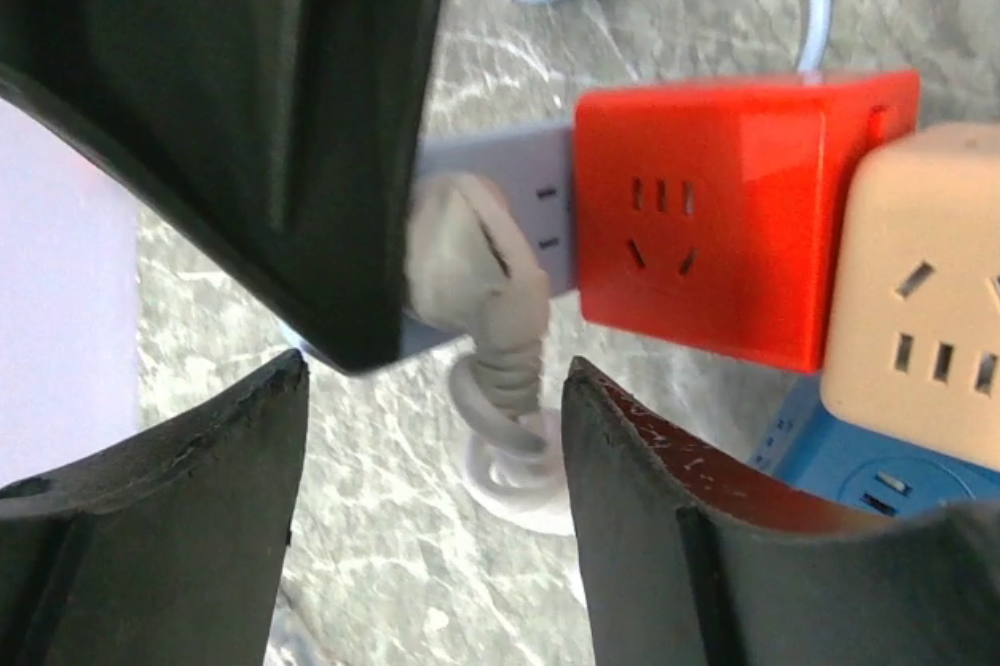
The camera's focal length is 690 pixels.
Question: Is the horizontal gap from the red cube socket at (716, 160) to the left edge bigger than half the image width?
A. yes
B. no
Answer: A.

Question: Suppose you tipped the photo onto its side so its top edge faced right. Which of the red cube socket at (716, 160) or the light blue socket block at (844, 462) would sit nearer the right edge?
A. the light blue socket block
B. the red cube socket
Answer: B.

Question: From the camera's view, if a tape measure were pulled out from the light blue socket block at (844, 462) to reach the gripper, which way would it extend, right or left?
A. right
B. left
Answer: B.

